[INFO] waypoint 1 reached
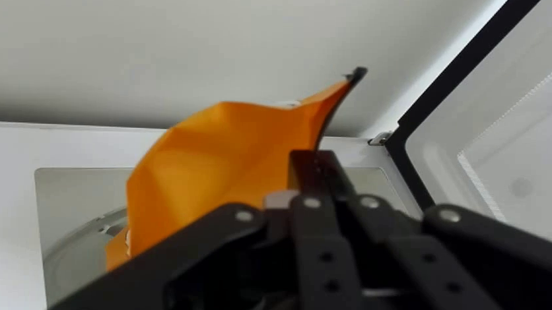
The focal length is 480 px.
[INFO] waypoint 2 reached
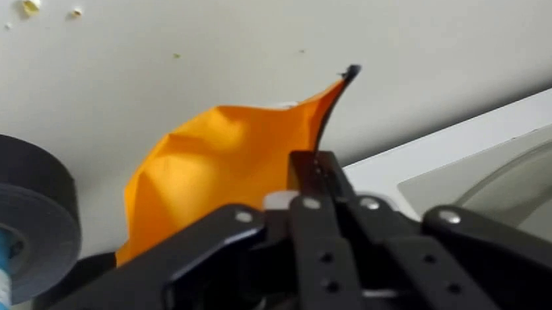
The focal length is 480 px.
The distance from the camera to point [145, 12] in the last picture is 30.8cm.
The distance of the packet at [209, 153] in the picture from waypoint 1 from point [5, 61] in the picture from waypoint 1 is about 20.9cm.
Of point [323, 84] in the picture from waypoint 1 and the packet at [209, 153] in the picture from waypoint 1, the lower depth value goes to the packet at [209, 153] in the picture from waypoint 1.
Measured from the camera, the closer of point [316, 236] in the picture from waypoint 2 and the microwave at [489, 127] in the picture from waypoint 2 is point [316, 236] in the picture from waypoint 2.
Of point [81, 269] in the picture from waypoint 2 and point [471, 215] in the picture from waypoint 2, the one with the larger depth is point [81, 269] in the picture from waypoint 2.
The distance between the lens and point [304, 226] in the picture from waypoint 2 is 11.6cm.
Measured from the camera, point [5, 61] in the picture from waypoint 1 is 30.1cm away.
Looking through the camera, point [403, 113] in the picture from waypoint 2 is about 47.9cm away.
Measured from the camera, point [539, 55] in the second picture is 49.1cm away.
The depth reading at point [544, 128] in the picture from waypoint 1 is 41.6cm.
